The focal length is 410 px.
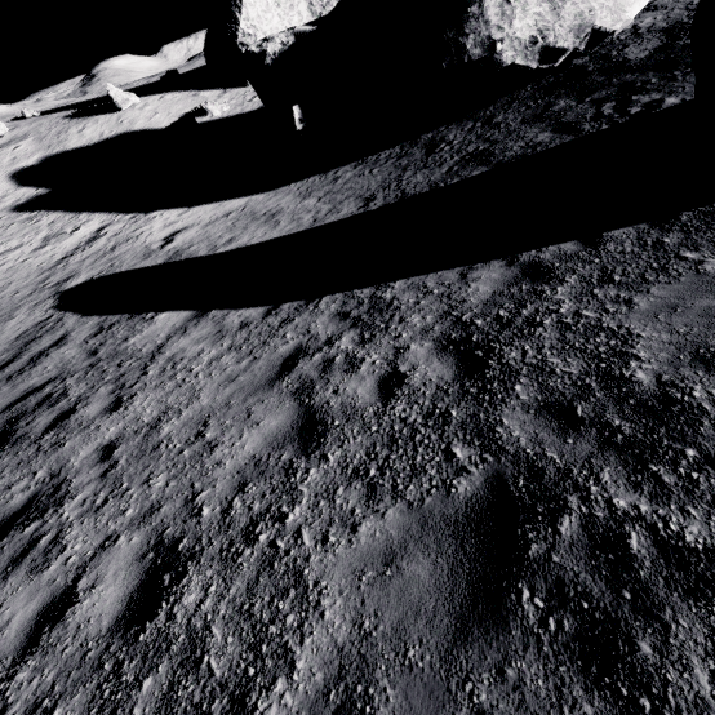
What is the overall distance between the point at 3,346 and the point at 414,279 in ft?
35.6

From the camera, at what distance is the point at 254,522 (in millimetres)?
4049

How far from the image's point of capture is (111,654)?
11.0 feet

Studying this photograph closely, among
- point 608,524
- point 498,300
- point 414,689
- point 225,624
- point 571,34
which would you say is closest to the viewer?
point 414,689

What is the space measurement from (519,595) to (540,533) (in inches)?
19.4

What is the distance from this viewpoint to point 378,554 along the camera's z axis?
3.34 meters

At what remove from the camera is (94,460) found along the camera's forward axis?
5769 mm

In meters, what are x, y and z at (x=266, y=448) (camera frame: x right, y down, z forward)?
(-1.08, 1.08, 4.91)

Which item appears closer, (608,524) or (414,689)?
(414,689)

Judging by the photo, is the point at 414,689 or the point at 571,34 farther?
the point at 571,34

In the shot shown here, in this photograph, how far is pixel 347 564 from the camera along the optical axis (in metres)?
3.35

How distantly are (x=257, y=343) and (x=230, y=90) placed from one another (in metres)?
31.0

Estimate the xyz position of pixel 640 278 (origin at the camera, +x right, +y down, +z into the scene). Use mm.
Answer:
(3582, -1003, 5215)

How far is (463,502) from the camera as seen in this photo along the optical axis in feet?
11.4

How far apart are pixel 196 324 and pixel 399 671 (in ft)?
25.7

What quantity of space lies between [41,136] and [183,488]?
35006 mm

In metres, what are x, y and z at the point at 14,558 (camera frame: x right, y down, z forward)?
(-3.82, 2.24, 4.61)

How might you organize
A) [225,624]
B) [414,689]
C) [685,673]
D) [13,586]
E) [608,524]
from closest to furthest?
[685,673], [414,689], [608,524], [225,624], [13,586]

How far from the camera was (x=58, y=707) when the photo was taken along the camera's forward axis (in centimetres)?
312

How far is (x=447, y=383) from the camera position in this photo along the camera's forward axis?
16.1 feet

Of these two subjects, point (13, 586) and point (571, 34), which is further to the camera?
point (571, 34)

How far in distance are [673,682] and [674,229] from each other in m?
5.89

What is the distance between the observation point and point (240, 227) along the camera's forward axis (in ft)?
47.4
